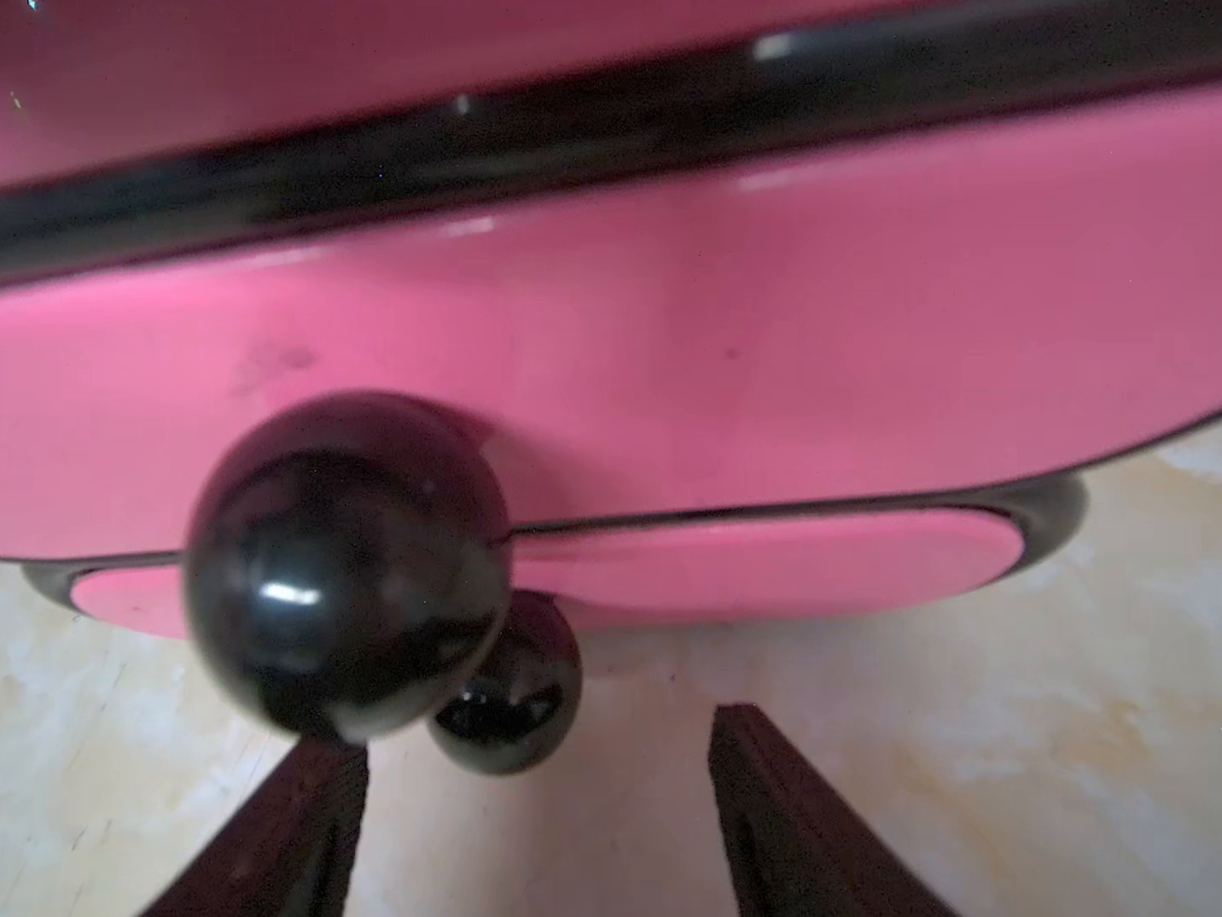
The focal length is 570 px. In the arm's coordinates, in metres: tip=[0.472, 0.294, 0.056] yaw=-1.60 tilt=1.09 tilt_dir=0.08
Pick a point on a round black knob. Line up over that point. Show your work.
Round black knob: at (522, 710)
Where the gripper would land: (534, 759)
Error right in the image ≈ -0.001 m
Error up in the image ≈ 0.006 m
Image right, in the arm's axes = (cos(yaw), sin(yaw)) = (cos(-1.60), sin(-1.60)) = (-0.029, -1.000)
Image up, in the arm's axes = (-sin(yaw), cos(yaw)) = (1.000, -0.029)
Move = error right × image right + error up × image up = -0.001 × (-0.029, -1.000) + 0.006 × (1.000, -0.029) = (0.006, 0.001) m
New position = tip + move = (0.472, 0.294) + (0.006, 0.001) = (0.478, 0.295) m
Distance to move = √(0.006² + 0.001²) = 0.006 m
Lined up to begin with (within 0.02 m)? 0.006 < 0.02, so yes
